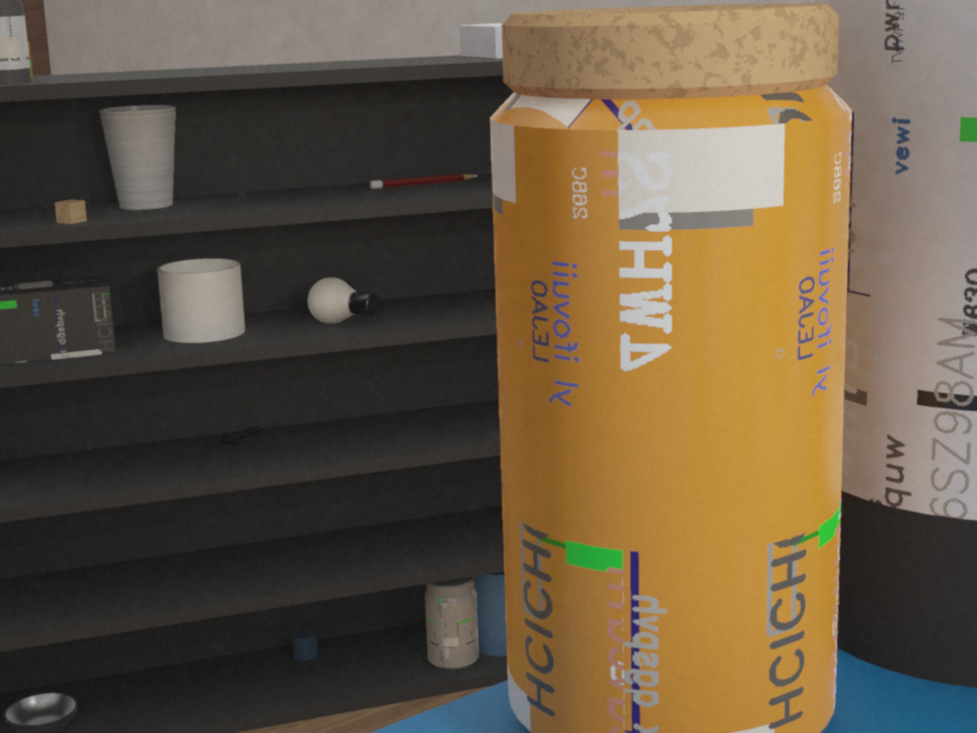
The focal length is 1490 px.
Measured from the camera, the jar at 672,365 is twenty-seven centimetres away.
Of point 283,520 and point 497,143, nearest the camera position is point 497,143.
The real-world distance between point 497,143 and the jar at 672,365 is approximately six centimetres.
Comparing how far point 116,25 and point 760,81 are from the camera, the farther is point 116,25.
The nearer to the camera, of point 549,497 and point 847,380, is point 549,497.
